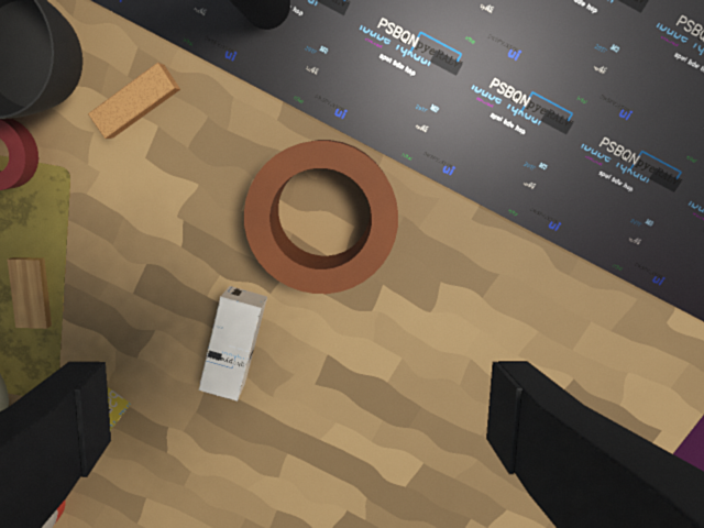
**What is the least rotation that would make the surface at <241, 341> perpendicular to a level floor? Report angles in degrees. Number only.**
90

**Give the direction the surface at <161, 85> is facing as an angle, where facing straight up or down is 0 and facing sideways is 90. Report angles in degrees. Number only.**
0

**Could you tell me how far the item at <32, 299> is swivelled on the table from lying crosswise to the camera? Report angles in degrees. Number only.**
88

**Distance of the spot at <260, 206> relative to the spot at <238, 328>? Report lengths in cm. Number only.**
10.6

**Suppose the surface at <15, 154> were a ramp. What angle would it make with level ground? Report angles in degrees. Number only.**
0

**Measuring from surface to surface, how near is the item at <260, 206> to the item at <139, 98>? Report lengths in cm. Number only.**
9.3

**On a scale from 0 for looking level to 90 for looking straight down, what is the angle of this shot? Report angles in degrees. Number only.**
76

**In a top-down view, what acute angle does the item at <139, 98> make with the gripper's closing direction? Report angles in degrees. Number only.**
33

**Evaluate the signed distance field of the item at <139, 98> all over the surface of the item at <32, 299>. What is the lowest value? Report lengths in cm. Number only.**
12.5

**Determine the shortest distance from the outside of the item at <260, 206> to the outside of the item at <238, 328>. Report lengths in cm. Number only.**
3.2

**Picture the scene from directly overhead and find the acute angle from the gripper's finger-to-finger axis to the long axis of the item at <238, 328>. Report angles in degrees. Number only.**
75

